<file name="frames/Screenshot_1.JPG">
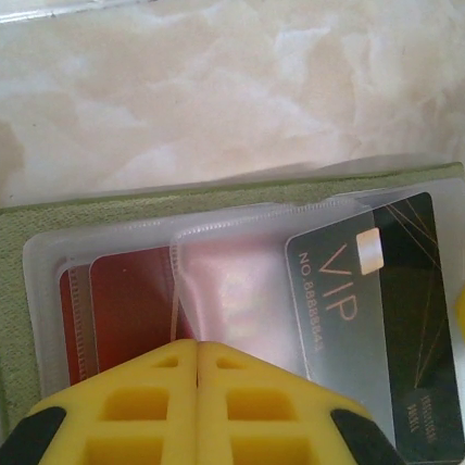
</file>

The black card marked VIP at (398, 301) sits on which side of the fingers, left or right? right
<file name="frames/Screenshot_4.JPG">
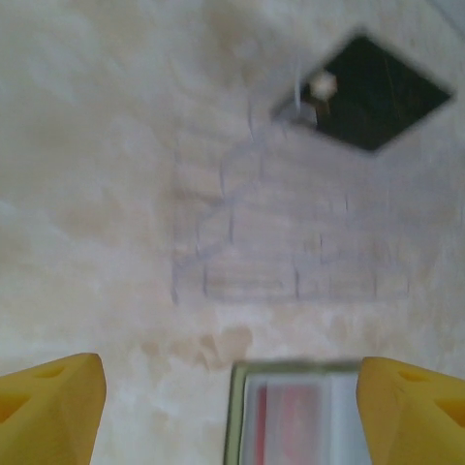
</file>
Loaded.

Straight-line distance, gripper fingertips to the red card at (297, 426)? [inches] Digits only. 7.5
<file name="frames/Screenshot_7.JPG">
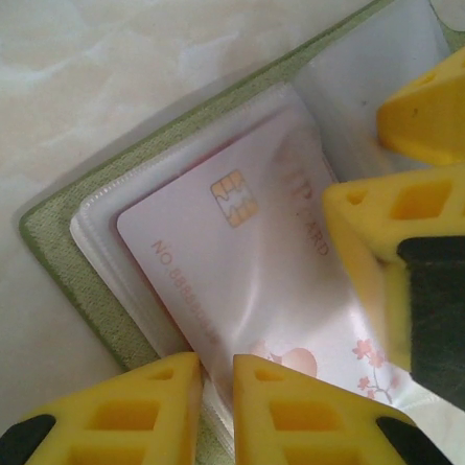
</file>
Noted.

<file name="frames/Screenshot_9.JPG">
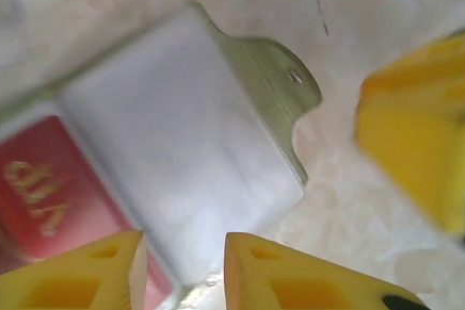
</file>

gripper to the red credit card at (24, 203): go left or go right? left
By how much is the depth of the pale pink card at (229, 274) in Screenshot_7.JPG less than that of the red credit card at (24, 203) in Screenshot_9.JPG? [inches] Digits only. 2.0
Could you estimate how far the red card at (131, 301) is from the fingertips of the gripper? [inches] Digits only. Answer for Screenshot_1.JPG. 0.8
